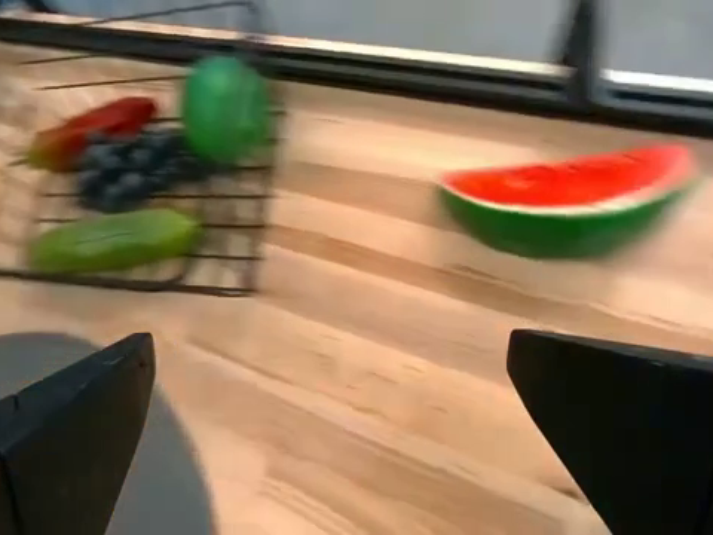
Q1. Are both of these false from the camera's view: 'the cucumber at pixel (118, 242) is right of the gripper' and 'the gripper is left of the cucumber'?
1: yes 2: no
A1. 1

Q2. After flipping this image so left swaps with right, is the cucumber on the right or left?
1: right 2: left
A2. 1

